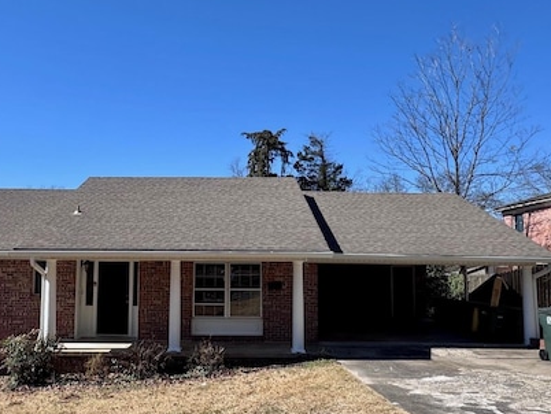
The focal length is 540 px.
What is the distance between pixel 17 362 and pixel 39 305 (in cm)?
213

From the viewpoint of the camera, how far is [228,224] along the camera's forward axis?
13480 mm

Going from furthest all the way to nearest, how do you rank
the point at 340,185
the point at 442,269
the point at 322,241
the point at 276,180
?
the point at 340,185, the point at 442,269, the point at 276,180, the point at 322,241

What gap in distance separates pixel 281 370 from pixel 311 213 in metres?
5.36

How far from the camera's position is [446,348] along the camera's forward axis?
12.9m

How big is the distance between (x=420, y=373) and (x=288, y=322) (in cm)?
373

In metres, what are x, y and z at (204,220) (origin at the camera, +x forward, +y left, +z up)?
(13.71, 1.83, -0.34)

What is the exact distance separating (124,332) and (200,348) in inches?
109

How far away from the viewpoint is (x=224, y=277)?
13135 mm

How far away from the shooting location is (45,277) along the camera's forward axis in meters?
11.8

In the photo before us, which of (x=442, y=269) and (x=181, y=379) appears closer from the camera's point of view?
(x=181, y=379)

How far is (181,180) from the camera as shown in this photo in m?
17.0

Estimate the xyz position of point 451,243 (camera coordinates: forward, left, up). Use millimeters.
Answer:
(14022, -4378, -935)

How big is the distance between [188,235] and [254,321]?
2.67m

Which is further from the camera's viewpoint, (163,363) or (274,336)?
(274,336)

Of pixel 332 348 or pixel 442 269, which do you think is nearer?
pixel 332 348

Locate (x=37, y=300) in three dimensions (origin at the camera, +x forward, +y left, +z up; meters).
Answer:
(12.44, 5.75, -2.27)

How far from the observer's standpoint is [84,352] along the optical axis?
437 inches

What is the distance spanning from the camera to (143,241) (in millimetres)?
12133

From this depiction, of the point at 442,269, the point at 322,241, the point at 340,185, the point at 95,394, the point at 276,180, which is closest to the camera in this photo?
the point at 95,394

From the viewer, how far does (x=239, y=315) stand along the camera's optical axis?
515 inches

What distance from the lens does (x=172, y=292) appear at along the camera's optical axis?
1198 centimetres

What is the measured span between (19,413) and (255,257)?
5632mm
